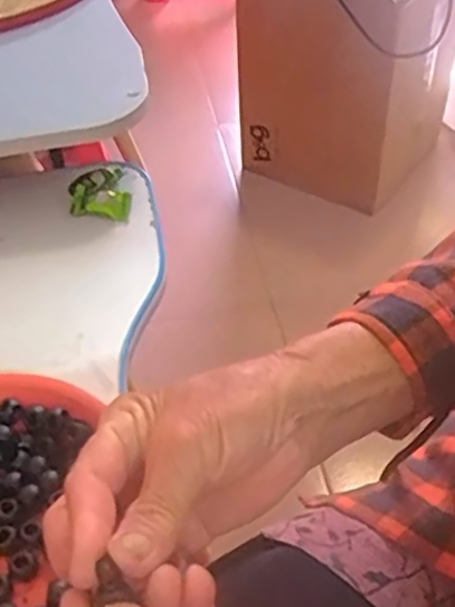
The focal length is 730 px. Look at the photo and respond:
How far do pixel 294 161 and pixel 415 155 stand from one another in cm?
26.3

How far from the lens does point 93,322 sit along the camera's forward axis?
1.656 ft

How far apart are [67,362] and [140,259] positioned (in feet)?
0.35

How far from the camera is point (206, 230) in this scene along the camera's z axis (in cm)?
156.0

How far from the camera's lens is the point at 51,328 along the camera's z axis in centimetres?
50.7

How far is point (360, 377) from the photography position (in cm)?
34.5

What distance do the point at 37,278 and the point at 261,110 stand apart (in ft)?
3.44

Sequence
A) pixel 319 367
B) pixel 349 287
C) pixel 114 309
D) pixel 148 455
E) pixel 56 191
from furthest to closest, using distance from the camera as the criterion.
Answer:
1. pixel 349 287
2. pixel 56 191
3. pixel 114 309
4. pixel 319 367
5. pixel 148 455

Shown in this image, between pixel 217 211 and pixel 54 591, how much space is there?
1.28 meters

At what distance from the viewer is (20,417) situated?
0.42 metres

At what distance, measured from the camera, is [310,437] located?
32.6 cm

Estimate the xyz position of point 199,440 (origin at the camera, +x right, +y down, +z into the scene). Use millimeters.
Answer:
(-11, 56, 293)

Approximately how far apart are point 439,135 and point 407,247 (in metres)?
0.26

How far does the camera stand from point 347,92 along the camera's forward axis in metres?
1.39

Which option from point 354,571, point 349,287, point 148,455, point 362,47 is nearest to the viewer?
point 148,455

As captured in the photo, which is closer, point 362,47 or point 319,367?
point 319,367

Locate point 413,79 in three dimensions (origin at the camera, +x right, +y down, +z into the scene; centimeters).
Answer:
(35.6, -42.9, 142.8)

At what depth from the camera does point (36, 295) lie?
533 millimetres

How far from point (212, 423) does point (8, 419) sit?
177 millimetres

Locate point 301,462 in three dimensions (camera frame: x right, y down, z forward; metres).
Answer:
(0.033, 0.072, 0.326)

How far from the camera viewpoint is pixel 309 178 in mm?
1495

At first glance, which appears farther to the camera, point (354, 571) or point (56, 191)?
point (56, 191)
